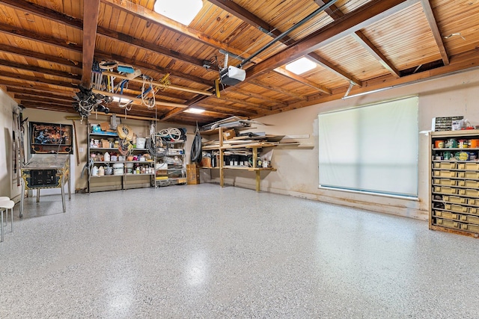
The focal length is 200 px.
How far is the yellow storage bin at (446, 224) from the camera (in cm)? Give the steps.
Endpoints: (436, 221), (460, 225)
Physical size ≈ 33.8 cm
Apparent size = √((460 - 436)² + (225 - 221)²) = 24 px
Distance = focal length × physical size / apparent size = 200 × 33.8 / 24 = 281.7 cm
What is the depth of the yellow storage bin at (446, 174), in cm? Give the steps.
Endpoints: (433, 173), (457, 174)
Physical size ≈ 33.9 cm
Apparent size = √((457 - 433)² + (174 - 173)²) = 24 px
Distance = focal length × physical size / apparent size = 200 × 33.9 / 24 = 282.5 cm
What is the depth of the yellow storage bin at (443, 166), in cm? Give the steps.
Endpoints: (433, 165), (457, 165)
Physical size ≈ 33.2 cm
Apparent size = 457 - 433 = 24 px
Distance = focal length × physical size / apparent size = 200 × 33.2 / 24 = 276.7 cm
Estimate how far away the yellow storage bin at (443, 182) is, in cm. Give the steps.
Endpoints: (433, 181), (456, 183)
Physical size ≈ 33.5 cm
Apparent size = √((456 - 433)² + (183 - 181)²) = 23 px
Distance = focal length × physical size / apparent size = 200 × 33.5 / 23 = 291.3 cm
